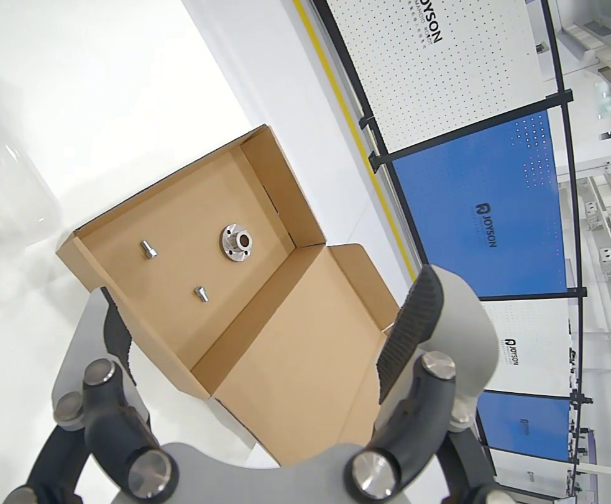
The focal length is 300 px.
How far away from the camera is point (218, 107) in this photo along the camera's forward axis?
0.429m

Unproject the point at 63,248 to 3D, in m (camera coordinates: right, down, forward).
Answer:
(-0.222, -0.002, 0.250)

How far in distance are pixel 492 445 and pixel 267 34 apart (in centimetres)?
430.4

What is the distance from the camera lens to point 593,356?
8.846ft

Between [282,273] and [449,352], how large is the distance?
1.281 ft

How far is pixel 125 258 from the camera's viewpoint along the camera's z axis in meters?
0.314

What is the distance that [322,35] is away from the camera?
1715 mm

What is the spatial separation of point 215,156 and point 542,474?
185.22 inches

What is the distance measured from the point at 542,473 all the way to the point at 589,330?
1878 millimetres

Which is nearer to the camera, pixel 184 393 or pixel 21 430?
pixel 21 430

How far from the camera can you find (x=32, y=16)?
0.259 metres

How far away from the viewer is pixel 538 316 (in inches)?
92.67

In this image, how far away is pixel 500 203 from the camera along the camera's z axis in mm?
1954

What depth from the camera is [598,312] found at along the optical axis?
254.4 centimetres

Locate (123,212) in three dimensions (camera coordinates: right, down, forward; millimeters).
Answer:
(-199, -41, 306)

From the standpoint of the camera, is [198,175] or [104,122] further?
[198,175]

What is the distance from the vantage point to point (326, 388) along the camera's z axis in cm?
42.1

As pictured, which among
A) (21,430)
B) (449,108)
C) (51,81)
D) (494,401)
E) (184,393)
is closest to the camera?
(21,430)

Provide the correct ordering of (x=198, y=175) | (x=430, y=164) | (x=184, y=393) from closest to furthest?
1. (x=184, y=393)
2. (x=198, y=175)
3. (x=430, y=164)

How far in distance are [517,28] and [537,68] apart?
217mm

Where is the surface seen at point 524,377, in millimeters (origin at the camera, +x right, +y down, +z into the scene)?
(1926, 1112, 2700)

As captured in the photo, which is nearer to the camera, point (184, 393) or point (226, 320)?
point (184, 393)

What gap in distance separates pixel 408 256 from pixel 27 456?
2.396m
